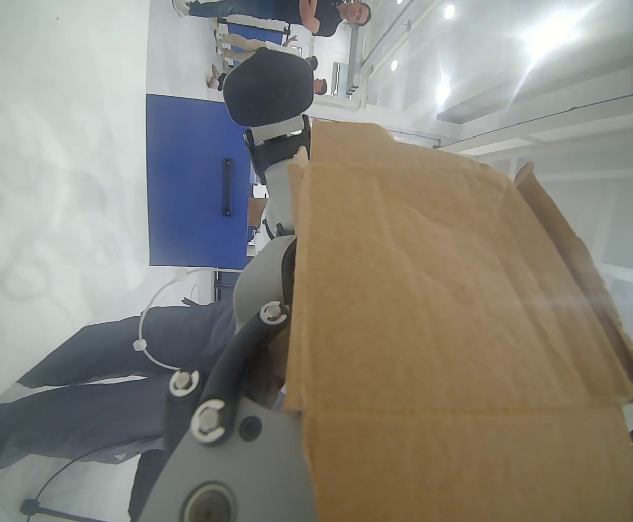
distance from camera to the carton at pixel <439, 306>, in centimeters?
About 6.8 cm from the camera.

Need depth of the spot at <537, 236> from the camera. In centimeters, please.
The spot at <537, 236> sits about 8.4 cm away.

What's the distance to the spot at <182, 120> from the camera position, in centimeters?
Roughly 53.8 cm.

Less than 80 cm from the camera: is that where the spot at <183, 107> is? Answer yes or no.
Yes

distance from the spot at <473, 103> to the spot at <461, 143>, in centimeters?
90.7 cm

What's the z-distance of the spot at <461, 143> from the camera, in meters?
I'd say 5.580 m.

